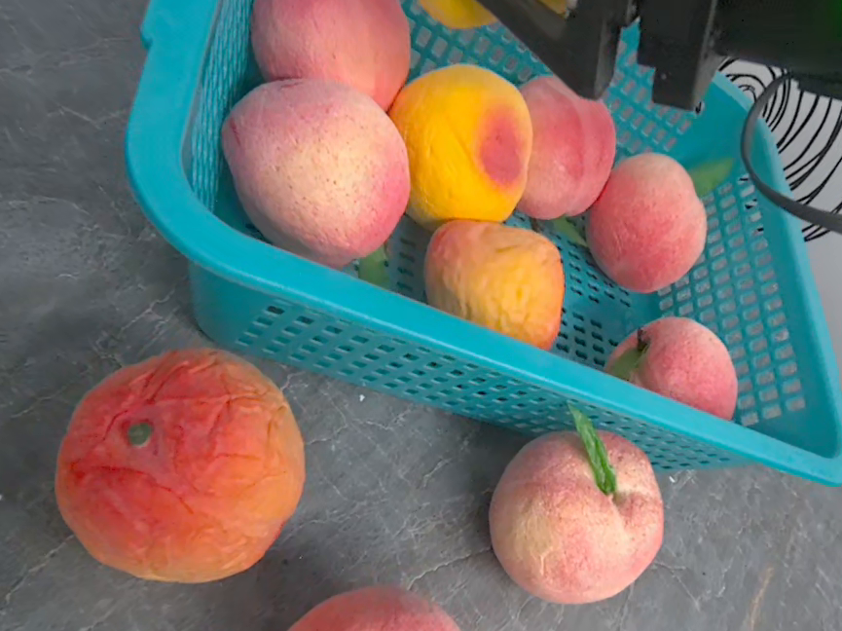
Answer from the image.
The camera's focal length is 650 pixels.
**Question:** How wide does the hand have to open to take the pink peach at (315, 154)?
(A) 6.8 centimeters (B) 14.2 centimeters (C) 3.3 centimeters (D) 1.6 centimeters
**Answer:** A

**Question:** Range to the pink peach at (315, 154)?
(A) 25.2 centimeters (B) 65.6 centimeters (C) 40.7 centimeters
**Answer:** A

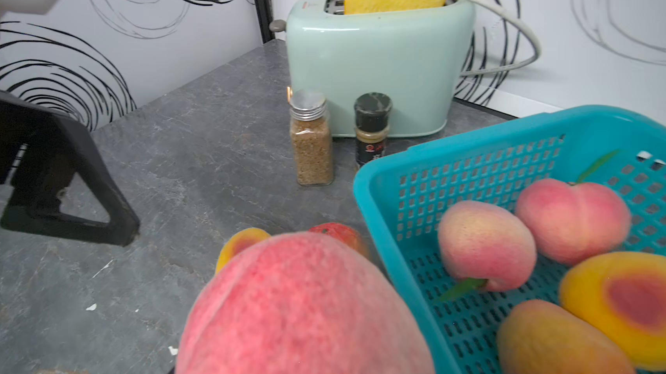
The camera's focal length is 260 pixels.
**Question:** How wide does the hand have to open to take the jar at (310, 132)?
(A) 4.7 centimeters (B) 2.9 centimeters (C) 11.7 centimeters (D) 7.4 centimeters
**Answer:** A

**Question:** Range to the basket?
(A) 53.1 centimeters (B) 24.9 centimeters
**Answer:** B

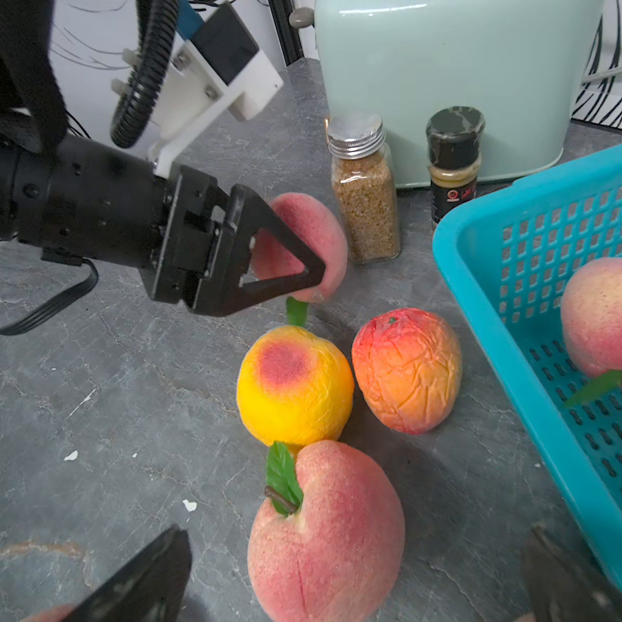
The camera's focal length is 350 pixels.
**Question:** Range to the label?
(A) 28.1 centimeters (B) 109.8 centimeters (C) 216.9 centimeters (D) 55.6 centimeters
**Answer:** A

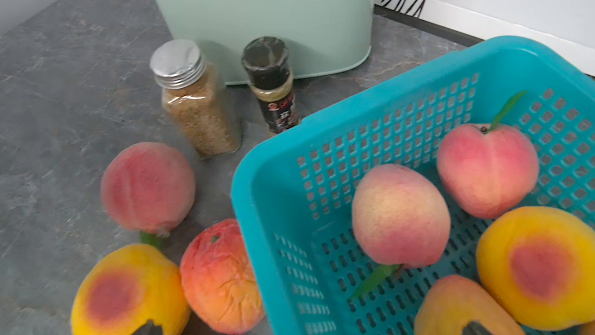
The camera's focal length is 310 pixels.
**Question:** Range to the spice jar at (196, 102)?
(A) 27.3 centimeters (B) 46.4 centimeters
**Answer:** A

